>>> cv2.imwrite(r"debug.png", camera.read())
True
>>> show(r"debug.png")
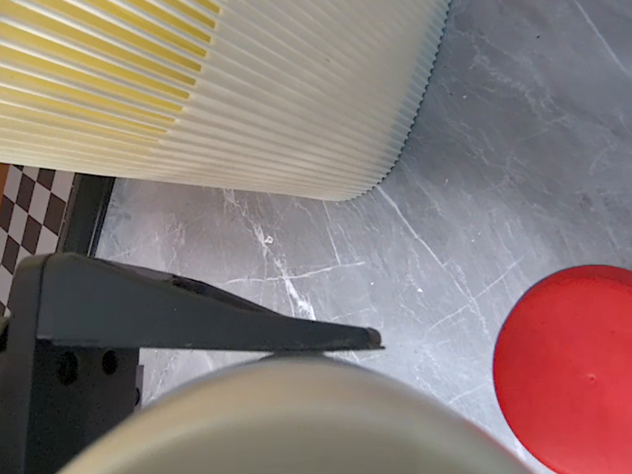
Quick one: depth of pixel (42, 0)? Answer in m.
0.151m
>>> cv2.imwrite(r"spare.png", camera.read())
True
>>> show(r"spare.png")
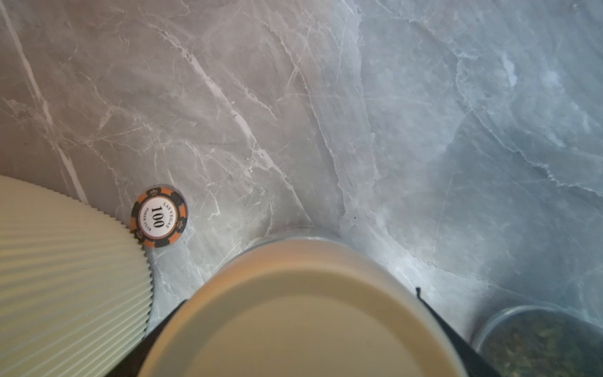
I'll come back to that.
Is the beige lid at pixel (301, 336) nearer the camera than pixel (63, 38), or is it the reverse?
the beige lid at pixel (301, 336)
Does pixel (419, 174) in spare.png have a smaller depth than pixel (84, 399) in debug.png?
no
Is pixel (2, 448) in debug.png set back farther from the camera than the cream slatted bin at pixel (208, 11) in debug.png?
no
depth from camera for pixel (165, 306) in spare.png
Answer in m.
0.168m
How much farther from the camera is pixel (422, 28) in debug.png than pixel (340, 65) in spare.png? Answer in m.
0.170m
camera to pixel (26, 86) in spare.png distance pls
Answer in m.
0.182m
